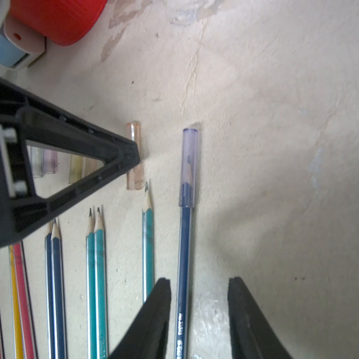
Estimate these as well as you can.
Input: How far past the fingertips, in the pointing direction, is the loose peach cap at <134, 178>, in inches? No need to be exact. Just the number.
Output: 3
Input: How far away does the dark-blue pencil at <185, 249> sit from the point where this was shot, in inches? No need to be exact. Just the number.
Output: 5
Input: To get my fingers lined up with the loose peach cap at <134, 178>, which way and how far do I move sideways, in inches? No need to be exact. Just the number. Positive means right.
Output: -2
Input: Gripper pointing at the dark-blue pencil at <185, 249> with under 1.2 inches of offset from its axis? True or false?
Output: true
